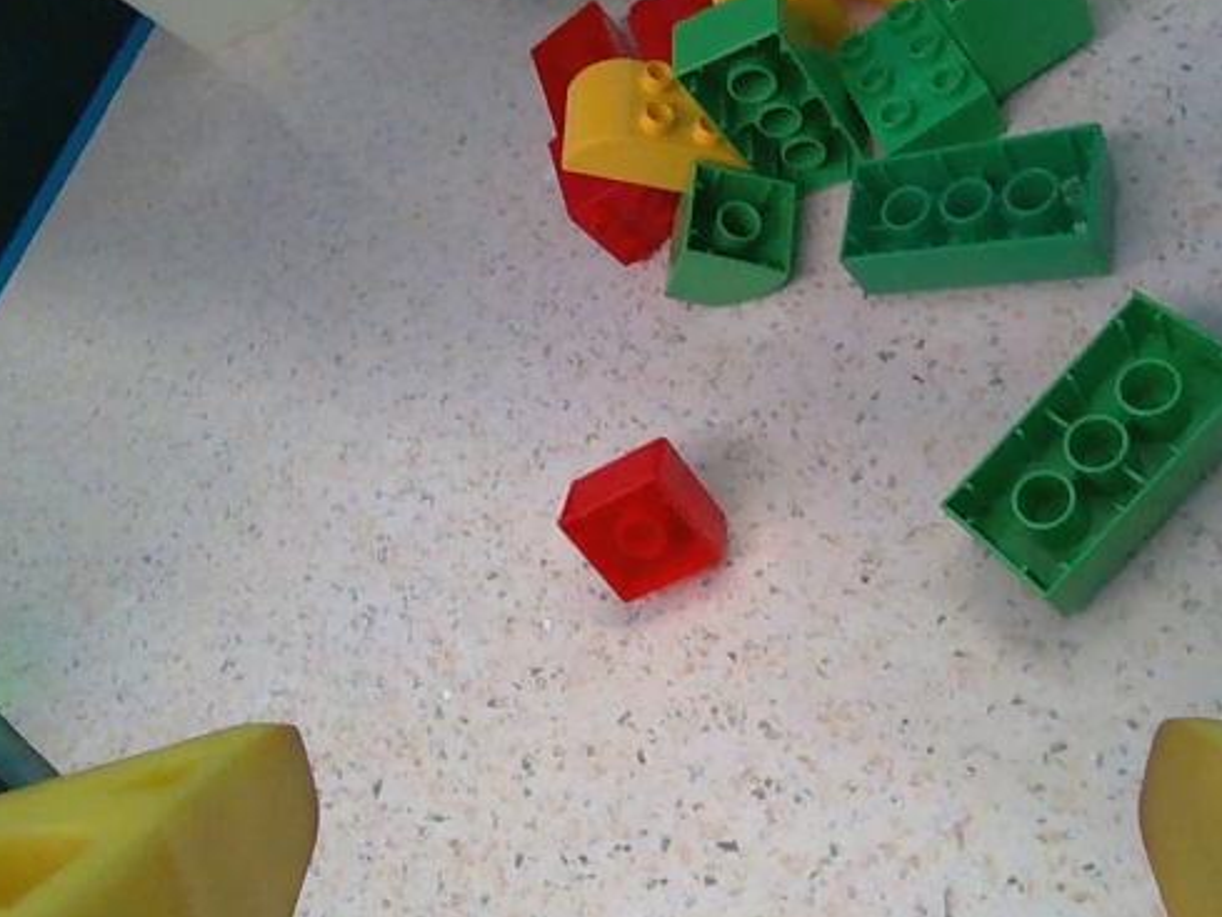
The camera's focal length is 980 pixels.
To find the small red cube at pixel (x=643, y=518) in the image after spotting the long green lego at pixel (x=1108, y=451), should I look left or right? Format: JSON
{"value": "left"}
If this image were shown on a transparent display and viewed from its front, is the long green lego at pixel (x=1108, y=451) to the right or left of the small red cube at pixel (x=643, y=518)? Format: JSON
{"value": "right"}
